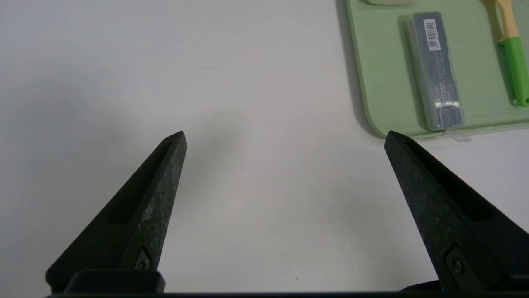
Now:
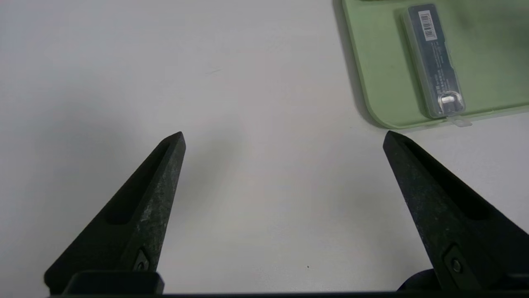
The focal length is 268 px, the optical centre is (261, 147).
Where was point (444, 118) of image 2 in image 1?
[442, 131]
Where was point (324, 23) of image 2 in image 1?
[326, 25]
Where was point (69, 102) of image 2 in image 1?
[51, 91]
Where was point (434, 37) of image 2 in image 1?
[438, 47]
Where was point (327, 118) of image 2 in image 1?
[324, 124]
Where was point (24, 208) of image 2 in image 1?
out of view
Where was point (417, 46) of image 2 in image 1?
[420, 55]
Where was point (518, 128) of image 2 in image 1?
[514, 145]
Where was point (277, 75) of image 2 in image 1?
[275, 77]
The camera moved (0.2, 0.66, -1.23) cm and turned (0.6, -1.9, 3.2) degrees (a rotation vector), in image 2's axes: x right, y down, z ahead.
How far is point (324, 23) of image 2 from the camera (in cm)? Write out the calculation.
In image 1: (326, 25)
Lens distortion: small
Corrected for the turn = (326, 25) rotated by (-0.6, 1.9, -3.2) degrees = (328, 24)
Disparity in x = 328 - 324 = 4 px, too small to triangulate
Depth ≈ 29.6 cm
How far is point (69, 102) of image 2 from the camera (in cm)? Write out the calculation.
In image 1: (51, 91)
Lens distortion: small
Corrected for the turn = (51, 91) rotated by (-0.6, 1.9, -3.2) degrees = (63, 107)
Disparity in x = 63 - 69 = -6 px, too small to triangulate
Depth ≈ 26.8 cm
